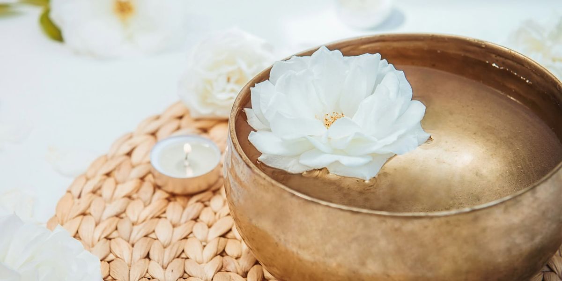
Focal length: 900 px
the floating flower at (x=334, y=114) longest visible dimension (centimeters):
8.2
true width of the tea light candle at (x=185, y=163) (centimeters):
3.9
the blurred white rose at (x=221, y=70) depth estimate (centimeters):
56.8
